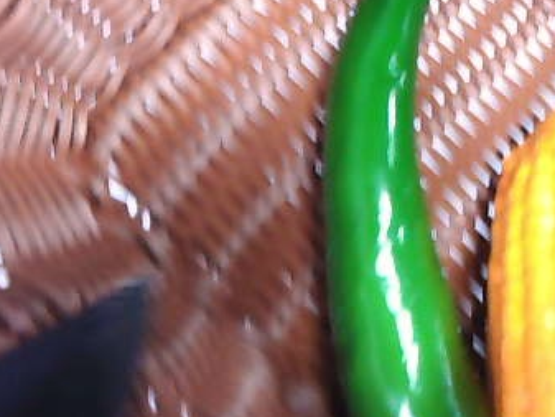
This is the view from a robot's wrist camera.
I want to know the distance between the gripper fingertips and the green cucumber at x=386, y=249. (in centimeters) -> 6.7
